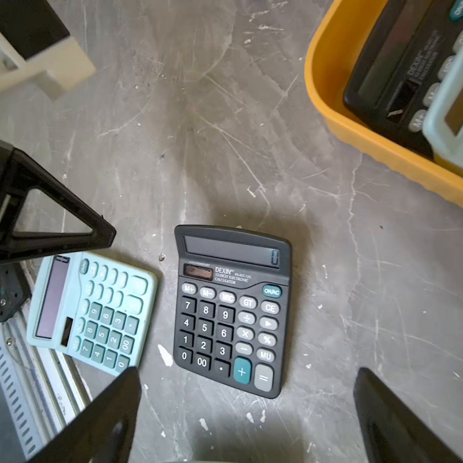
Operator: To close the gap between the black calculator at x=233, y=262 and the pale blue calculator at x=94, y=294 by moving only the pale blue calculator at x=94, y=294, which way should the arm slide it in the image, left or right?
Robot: right
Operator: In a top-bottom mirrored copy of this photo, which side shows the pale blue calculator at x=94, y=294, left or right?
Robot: left
